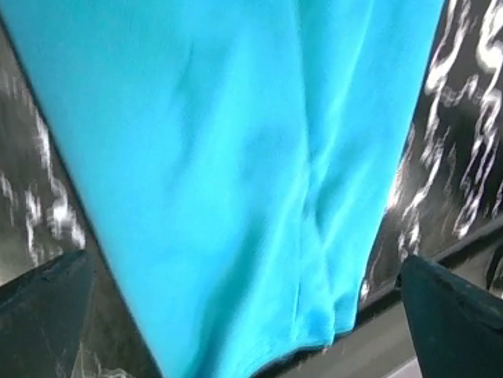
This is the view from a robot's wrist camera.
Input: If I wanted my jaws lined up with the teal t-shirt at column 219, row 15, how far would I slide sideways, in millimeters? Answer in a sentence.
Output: The lateral offset of the teal t-shirt at column 219, row 15 from the gripper fingertips is 11 millimeters left.
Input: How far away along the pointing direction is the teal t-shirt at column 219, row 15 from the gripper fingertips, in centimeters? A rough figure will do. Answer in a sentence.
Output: Counting only the direction the gripper points, the teal t-shirt at column 219, row 15 is ahead of the jaw tips by 9 centimeters.
